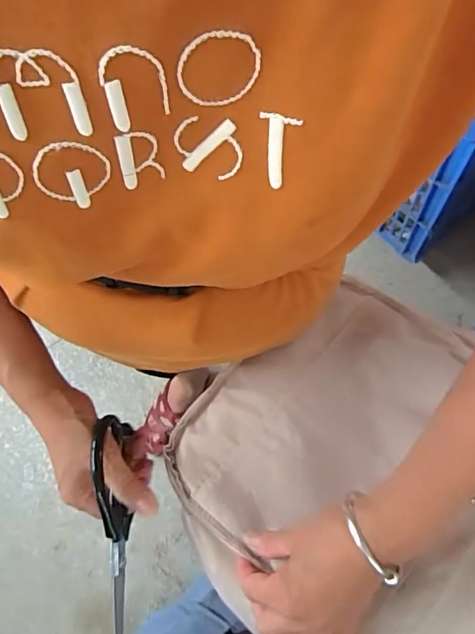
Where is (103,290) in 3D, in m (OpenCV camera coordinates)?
(-0.094, -0.018, 0.341)

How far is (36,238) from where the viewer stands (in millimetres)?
239

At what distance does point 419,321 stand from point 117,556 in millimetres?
348

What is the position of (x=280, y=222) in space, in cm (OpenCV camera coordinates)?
(2.1, -4.6, 23.8)

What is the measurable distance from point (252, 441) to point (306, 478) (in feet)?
0.191

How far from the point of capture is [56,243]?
24.4cm

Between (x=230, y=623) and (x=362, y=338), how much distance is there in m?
0.291

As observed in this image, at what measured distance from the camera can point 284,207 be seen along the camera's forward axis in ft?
0.761

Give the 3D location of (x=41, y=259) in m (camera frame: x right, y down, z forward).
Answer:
(-0.102, -0.030, 0.255)

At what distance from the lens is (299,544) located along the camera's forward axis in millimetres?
334

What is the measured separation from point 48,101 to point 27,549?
47.93 inches

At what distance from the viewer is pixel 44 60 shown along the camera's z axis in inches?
6.95

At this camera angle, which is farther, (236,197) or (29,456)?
(29,456)

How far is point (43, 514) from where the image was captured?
3.835 feet

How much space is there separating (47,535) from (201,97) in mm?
1210

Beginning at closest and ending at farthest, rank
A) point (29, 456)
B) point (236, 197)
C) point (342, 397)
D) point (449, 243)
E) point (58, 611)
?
point (236, 197) < point (342, 397) < point (58, 611) < point (29, 456) < point (449, 243)

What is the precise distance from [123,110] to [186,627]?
1.429 feet

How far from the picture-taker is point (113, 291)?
0.342 meters

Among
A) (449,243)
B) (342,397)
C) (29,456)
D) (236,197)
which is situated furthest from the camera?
(449,243)

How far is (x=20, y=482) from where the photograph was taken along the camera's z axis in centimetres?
120.1

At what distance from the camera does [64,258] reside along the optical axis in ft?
0.835

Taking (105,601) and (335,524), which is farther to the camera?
(105,601)

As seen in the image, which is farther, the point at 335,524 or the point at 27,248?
the point at 335,524
